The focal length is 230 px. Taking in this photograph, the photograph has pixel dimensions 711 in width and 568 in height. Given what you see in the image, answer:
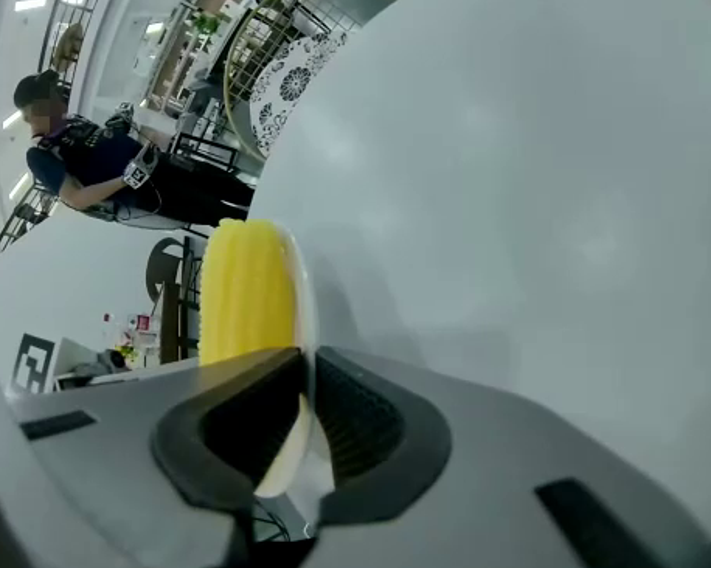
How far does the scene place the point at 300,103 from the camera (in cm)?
23.2

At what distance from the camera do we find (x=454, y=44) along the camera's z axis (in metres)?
0.119

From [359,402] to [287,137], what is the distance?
284 millimetres

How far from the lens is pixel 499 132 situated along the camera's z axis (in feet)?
0.366

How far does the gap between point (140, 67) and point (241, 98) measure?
3.222 m

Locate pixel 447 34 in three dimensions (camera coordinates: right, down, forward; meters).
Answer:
(0.084, -0.186, 0.120)

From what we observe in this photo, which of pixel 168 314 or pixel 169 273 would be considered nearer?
pixel 168 314

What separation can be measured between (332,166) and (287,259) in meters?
0.117

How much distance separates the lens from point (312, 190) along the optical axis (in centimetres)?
20.7

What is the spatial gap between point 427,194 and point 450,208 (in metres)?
0.018

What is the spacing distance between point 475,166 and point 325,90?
197mm

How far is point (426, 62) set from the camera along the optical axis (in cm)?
13.5

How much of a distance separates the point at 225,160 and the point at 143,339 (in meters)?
2.329

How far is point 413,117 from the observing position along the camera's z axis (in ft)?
0.476

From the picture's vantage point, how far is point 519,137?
105 mm

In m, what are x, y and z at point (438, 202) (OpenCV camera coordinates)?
(0.051, -0.047, 0.135)

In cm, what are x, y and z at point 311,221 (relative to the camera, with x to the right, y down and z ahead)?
(-3.9, -5.6, 20.3)

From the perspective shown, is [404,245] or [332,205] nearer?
[404,245]

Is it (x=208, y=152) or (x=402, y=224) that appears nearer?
(x=402, y=224)

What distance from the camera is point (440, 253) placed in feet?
0.439

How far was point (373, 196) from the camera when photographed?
0.165 metres

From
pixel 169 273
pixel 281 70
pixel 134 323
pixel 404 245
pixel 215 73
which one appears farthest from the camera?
pixel 169 273

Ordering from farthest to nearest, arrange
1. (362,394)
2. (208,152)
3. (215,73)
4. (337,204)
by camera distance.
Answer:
(208,152) → (215,73) → (337,204) → (362,394)
